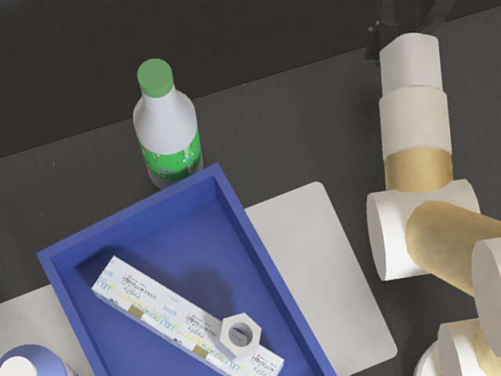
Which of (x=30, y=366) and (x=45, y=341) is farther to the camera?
(x=45, y=341)

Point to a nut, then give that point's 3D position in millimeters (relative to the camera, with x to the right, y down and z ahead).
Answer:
[246,328], at (-4, 137, 973)

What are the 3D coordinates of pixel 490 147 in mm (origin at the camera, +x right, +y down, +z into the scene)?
(261, -44, 1090)

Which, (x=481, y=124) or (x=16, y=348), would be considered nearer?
(x=16, y=348)

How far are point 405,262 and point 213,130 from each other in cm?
29.9

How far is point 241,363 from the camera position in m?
0.973

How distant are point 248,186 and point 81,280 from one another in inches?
8.01

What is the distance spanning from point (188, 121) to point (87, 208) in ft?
0.637

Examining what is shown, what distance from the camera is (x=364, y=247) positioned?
3.461 feet

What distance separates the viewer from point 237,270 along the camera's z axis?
104.5cm

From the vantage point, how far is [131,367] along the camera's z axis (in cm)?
101.2

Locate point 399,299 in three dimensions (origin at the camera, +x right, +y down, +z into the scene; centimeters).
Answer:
(15.4, 11.5, 103.6)

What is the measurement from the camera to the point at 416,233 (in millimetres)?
869

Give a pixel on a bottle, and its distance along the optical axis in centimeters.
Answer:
(166, 126), 92.6 centimeters

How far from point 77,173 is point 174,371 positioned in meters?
0.241

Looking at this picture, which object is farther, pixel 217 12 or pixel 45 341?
pixel 217 12

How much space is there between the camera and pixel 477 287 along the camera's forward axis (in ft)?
2.366

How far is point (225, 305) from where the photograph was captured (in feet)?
3.387

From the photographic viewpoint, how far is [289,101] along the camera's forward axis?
1.111m
